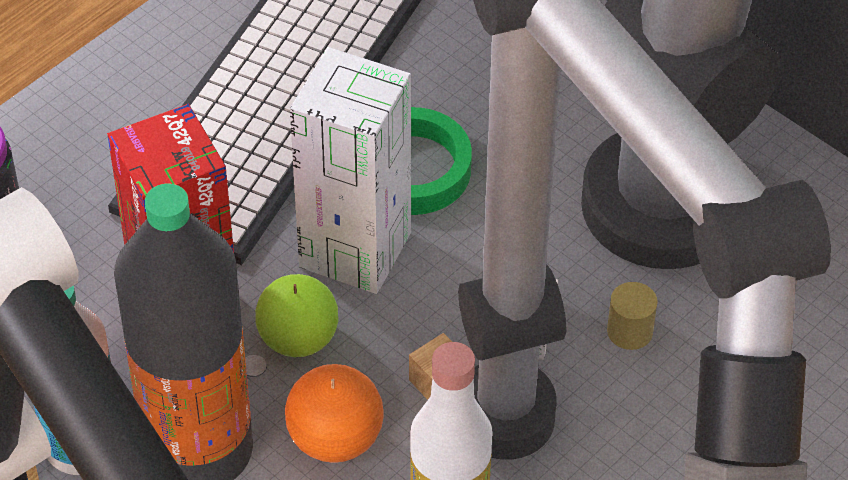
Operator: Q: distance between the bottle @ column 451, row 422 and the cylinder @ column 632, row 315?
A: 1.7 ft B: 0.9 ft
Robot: B
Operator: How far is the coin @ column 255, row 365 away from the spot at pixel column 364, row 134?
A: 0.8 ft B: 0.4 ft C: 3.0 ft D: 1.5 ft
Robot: A
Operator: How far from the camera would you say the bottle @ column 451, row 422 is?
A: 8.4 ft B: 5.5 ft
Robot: B
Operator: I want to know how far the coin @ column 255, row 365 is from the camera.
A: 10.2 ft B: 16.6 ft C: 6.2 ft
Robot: C
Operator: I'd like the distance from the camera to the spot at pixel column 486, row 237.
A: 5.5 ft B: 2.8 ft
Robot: A
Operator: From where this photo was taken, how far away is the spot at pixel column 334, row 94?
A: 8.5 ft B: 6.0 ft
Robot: B
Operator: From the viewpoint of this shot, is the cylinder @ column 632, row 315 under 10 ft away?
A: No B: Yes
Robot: B
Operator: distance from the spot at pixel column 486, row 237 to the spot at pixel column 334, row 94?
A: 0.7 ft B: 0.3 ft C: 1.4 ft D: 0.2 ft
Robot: A
